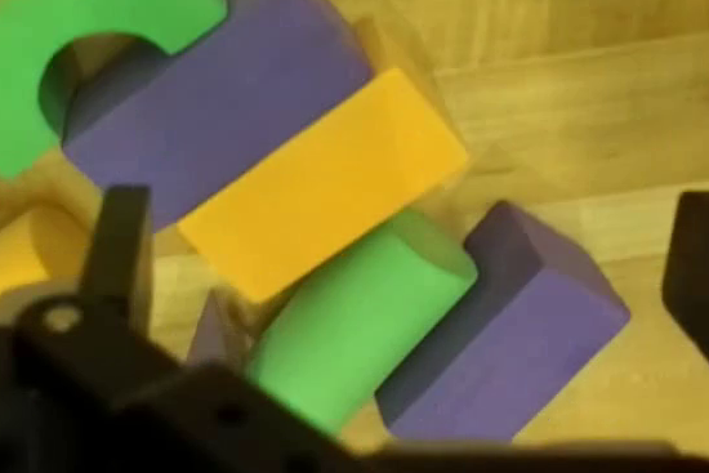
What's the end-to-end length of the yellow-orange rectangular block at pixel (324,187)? 7.3 cm
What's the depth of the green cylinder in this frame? 26.3 cm
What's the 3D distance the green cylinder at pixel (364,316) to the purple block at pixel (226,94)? 7.7 cm
